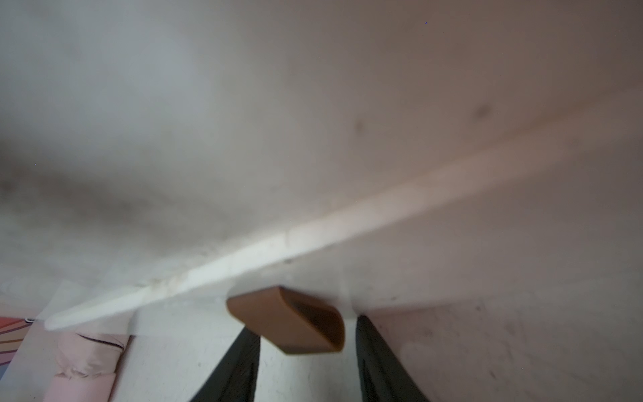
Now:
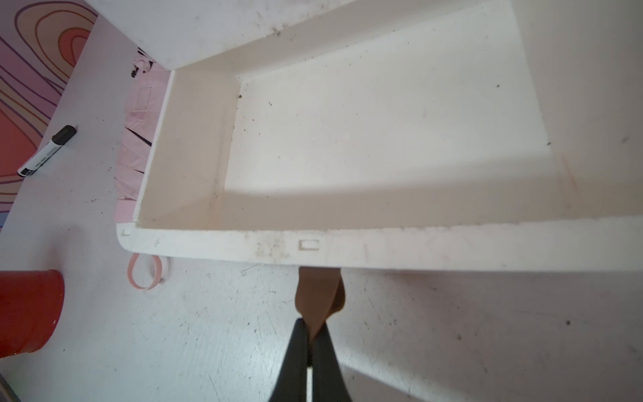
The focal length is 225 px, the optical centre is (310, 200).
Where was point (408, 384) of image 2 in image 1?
out of view
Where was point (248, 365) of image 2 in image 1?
out of view
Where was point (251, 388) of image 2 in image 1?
out of view
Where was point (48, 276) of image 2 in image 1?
out of view
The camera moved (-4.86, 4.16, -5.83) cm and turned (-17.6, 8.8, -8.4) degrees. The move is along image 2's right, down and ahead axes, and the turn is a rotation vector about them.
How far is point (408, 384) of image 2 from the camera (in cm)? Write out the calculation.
In image 1: out of view, so can't triangulate
Depth by eye ≈ 13.3 cm
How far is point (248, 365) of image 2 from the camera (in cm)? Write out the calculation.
In image 1: out of view, so can't triangulate
Depth by eye ≈ 17.1 cm
